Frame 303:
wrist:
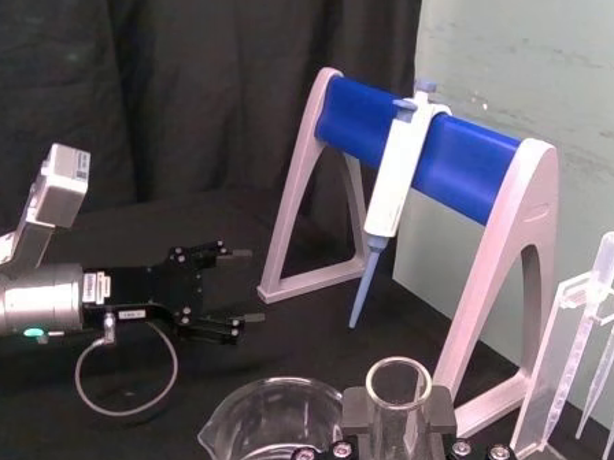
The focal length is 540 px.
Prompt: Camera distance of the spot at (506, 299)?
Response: Around 94.1 centimetres.

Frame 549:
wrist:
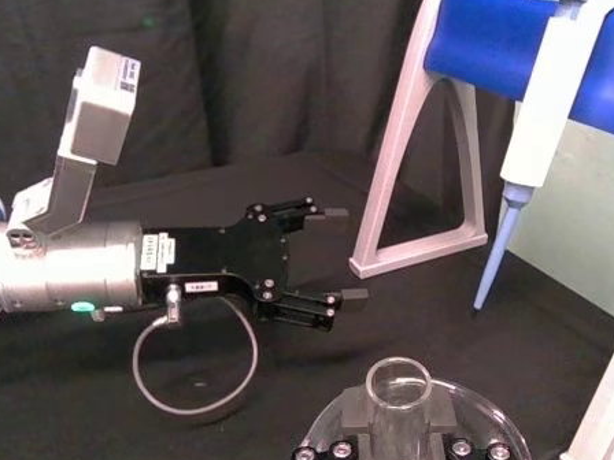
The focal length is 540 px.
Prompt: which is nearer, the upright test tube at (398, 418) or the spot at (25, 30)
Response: The upright test tube at (398, 418).

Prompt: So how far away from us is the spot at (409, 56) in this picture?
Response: Around 47.6 centimetres.

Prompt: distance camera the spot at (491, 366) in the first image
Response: Around 56.8 centimetres.

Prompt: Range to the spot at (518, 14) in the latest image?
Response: Around 37.1 centimetres.

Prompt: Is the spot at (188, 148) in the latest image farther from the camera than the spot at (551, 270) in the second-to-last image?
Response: Yep.

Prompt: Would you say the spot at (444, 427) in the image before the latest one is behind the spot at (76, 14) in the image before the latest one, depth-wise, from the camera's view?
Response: Nope.

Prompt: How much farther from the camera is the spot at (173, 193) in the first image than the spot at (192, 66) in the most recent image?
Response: 21.5 centimetres.

